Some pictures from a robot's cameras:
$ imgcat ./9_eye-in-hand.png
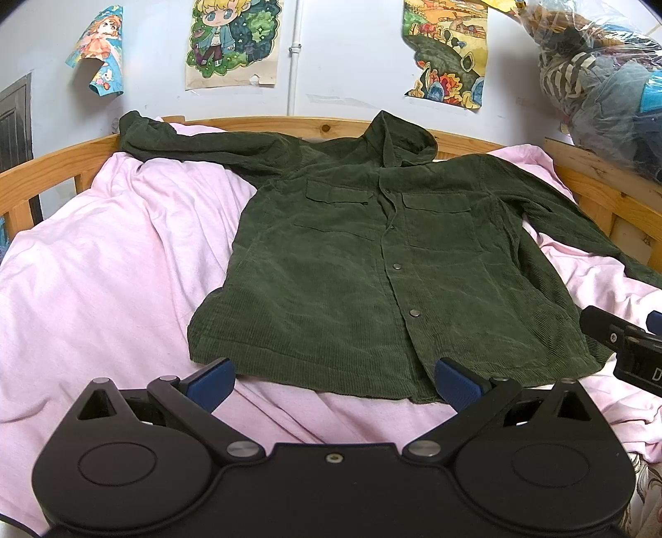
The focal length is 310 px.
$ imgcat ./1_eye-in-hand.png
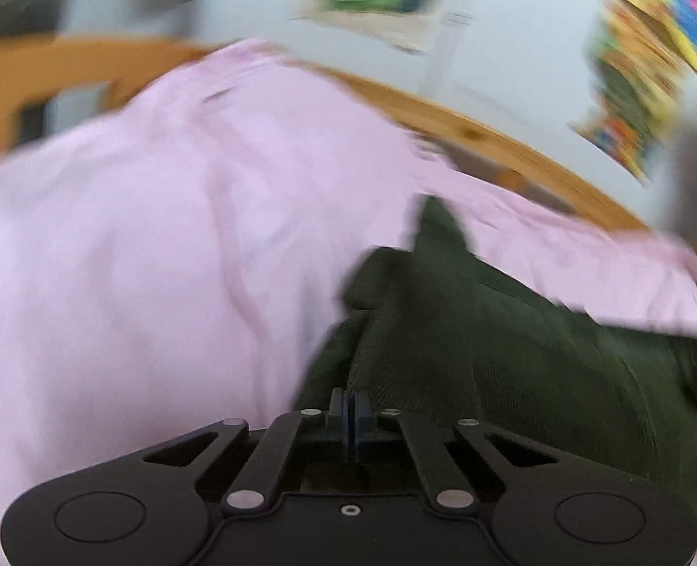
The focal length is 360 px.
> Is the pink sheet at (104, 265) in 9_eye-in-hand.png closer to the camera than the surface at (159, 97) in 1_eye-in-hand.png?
Yep.
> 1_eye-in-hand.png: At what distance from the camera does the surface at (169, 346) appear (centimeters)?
Approx. 17.5 cm.
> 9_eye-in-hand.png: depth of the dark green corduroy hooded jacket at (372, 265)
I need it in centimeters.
Approx. 46.9 cm.
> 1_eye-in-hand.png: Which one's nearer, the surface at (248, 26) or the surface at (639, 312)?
The surface at (639, 312).
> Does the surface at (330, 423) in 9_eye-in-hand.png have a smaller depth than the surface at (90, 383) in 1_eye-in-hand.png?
Nope.
